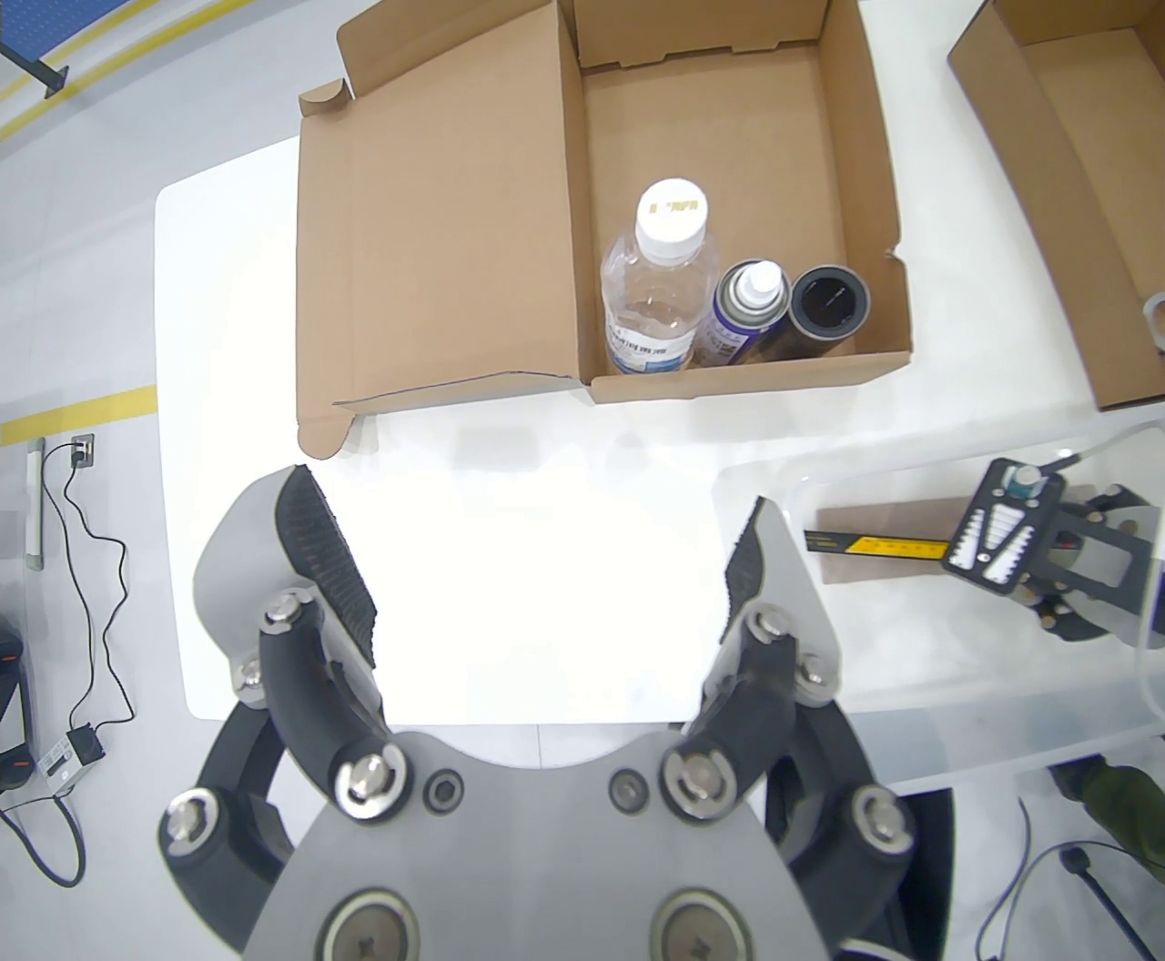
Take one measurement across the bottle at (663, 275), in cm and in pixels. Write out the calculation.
Physical size ≈ 6.2 cm
Edges: (602, 280), (718, 271)
Size in the image = √((718 - 602)² + (280 - 271)²) = 116 px
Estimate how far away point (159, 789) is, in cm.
131.4
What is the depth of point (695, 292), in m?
0.224
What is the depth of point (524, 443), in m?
0.382
